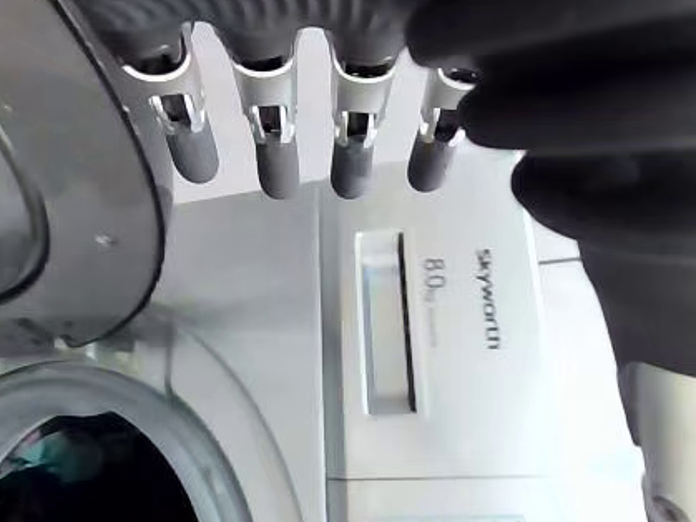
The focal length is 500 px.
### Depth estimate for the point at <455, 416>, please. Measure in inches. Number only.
11.3

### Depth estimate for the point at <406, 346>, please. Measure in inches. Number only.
12.0

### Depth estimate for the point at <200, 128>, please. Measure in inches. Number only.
5.8

